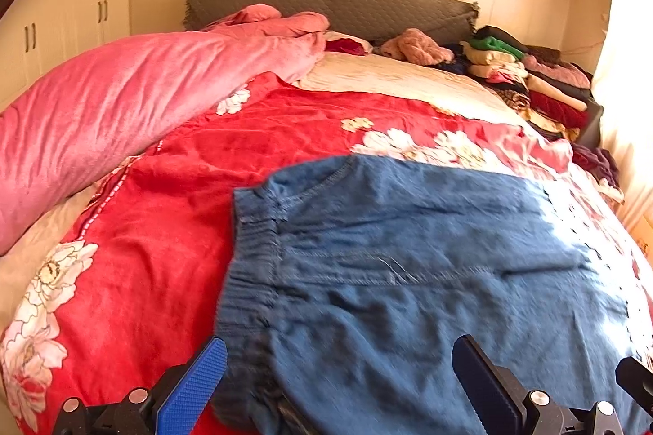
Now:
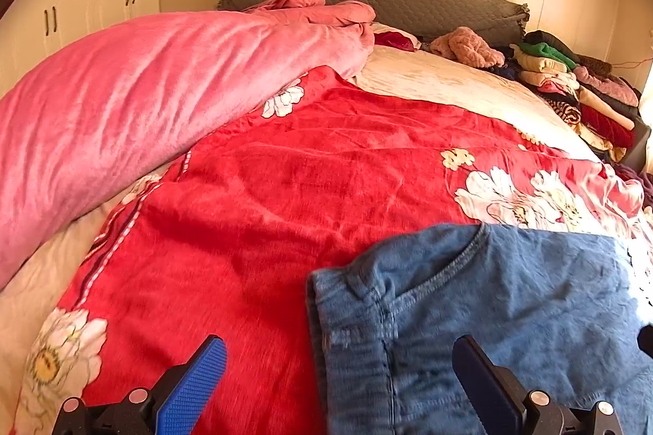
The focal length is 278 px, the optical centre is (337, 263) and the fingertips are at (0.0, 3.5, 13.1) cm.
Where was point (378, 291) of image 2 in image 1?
[274, 193]
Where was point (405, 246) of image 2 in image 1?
[294, 168]
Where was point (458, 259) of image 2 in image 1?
[334, 175]
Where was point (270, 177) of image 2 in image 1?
[216, 146]
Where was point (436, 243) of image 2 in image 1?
[316, 164]
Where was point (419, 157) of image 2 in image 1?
[323, 124]
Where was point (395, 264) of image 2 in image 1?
[285, 177]
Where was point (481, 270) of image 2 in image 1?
[352, 179]
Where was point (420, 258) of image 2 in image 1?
[304, 174]
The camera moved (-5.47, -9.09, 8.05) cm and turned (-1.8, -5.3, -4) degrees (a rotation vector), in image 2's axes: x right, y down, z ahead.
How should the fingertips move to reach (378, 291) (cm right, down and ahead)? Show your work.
In image 1: (274, 193)
Lens distortion: small
Corrected for the turn = (274, 193) rotated by (1.8, 5.3, 4) degrees = (305, 181)
Disparity in y = 181 - 291 = -110 px
Pixels from centre = 181 - 263 = -82 px
Depth = (focal length * move down - pixels from centre * move ahead) / disparity = (278 * (-9.09) - (-82) * 8.05) / (-110) = (-2527.02 - (-660.1)) / (-110) = -1866.92 / (-110) = 17.0 cm
Right of the camera = (x - centre x) * depth / focal length = (378 - 337) * 17.0 / 278 = 2.5 cm
Down from the camera = (y - centre y) * depth / focal length = (291 - 263) * 17.0 / 278 = 1.7 cm
Offset = (right, down, depth) - fingertips = (2.5, 1.7, 17.0) - (0.0, 3.5, 13.1) = (2.5, -1.8, 3.9) cm
Between the fingers? no
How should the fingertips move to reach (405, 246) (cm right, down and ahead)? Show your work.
In image 1: (294, 168)
Lens distortion: too large to triangulate
Depth by eye: about 17.3 cm
Right of the camera: about 4.4 cm
Down from the camera: about -1.1 cm
Offset = (right, down, depth) - fingertips = (4.4, -1.1, 17.3) - (0.0, 3.5, 13.1) = (4.4, -4.6, 4.2) cm
Between the fingers? no
